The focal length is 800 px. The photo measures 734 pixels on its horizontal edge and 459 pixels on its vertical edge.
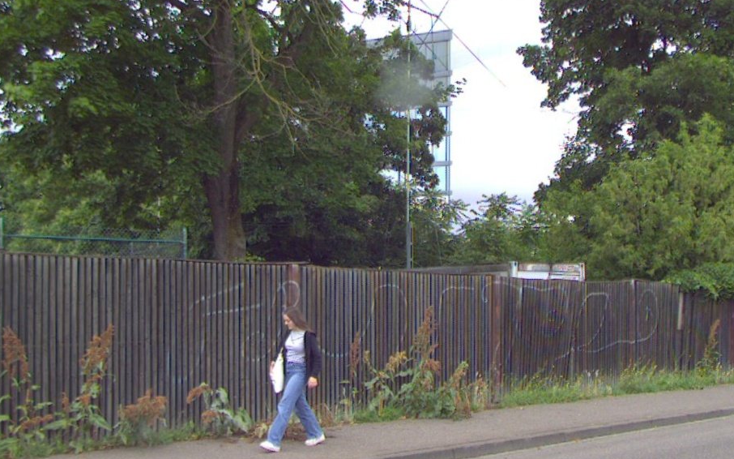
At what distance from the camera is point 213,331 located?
32.3ft

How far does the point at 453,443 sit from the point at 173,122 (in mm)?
10980

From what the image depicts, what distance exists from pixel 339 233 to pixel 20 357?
23568 mm

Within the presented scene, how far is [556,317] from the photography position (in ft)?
46.1

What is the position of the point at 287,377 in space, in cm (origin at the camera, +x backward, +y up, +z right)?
(-877, -159, -89)

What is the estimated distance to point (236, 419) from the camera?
9289mm

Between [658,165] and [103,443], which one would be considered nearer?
[103,443]

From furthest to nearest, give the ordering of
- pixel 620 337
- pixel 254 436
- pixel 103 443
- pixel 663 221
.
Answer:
pixel 663 221
pixel 620 337
pixel 254 436
pixel 103 443

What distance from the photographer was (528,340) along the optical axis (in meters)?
13.7

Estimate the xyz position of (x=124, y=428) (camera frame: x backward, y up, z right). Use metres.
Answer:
(-8.59, -2.12, -2.69)

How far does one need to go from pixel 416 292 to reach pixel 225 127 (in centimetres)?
954

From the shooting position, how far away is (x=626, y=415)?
11.1 m

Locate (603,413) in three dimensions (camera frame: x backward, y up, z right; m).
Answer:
(-10.97, -2.44, 3.27)

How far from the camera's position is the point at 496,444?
9.13 m

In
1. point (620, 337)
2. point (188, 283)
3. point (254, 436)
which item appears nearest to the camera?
point (254, 436)

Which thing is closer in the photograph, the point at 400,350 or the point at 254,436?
the point at 254,436

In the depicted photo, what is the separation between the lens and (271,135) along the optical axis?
19.7m

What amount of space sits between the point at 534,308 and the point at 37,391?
838cm

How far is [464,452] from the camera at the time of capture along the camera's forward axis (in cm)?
874

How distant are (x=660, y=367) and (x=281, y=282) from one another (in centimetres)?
932

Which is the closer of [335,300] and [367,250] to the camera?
[335,300]

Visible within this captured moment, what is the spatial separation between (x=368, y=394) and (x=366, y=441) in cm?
241

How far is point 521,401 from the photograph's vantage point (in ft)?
40.2
